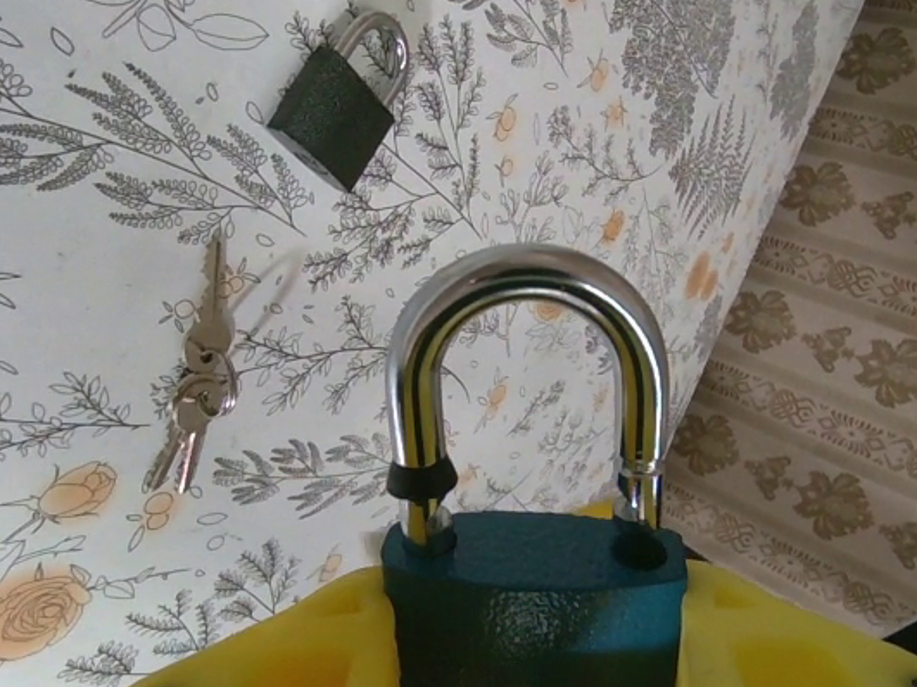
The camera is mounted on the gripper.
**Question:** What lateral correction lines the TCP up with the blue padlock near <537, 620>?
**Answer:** Around 0.1 centimetres to the left.

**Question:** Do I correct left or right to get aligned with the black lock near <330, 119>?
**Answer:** Confirmed: left.

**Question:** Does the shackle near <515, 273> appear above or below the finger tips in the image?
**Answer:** In the image, the shackle near <515, 273> is above the finger tips.

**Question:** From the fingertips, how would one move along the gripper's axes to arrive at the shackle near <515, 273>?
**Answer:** Roughly 0.3 centimetres to the left, 5.0 centimetres up and 0.3 centimetres back.

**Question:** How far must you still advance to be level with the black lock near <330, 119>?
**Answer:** Estimated 13.2 centimetres.

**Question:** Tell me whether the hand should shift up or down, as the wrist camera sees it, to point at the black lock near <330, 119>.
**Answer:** Up from the camera's view.

